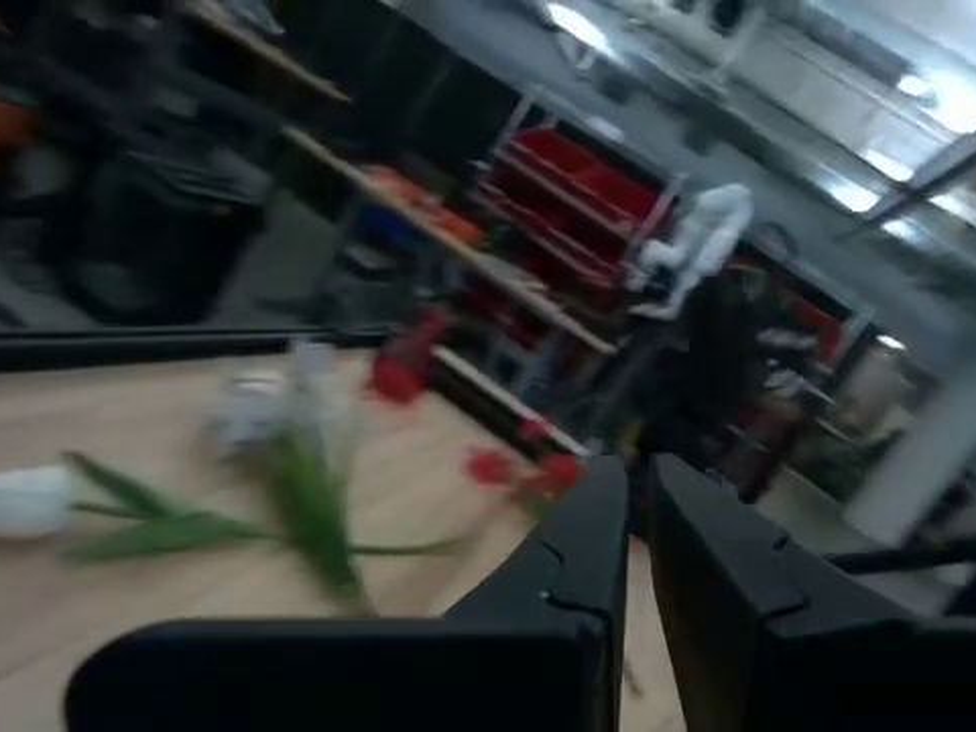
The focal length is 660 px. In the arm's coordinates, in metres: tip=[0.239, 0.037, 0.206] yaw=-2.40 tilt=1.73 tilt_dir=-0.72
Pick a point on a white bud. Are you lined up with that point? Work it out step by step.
White bud: pixel (9, 499)
Spot straight below the gripper: below the image
Error right in the image ~ -0.176 m
Error up in the image ~ 0.160 m
Image right, in the arm's axes = (cos(yaw), sin(yaw)) = (cos(-2.40), sin(-2.40)) = (-0.737, -0.675)
Image up, in the arm's axes = (-sin(yaw), cos(yaw)) = (0.675, -0.737)
Move = error right * image right + error up * image up = -0.176 * (-0.737, -0.675) + 0.160 * (0.675, -0.737) = (0.238, 0.001) m
New position = tip + move = (0.239, 0.037) + (0.238, 0.001) = (0.477, 0.038) m
Length of the move = sqrt(0.238**2 + 0.001**2) = 0.238 m
Lined up (within 0.02 m)? 0.238 >= 0.02, so no
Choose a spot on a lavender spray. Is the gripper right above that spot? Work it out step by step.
Lavender spray: pixel (283, 407)
Spot straight below the gripper: below the image
Error right in the image ~ -0.145 m
Error up in the image ~ 0.333 m
Image right, in the arm's axes = (cos(yaw), sin(yaw)) = (cos(-2.40), sin(-2.40)) = (-0.737, -0.675)
Image up, in the arm's axes = (-sin(yaw), cos(yaw)) = (0.675, -0.737)
Move = error right * image right + error up * image up = -0.145 * (-0.737, -0.675) + 0.333 * (0.675, -0.737) = (0.332, -0.148) m
New position = tip + move = (0.239, 0.037) + (0.332, -0.148) = (0.571, -0.111) m
Length of the move = sqrt(0.332**2 + (-0.148)**2) = 0.363 m
Lined up (within 0.02 m)? 0.363 >= 0.02, so no
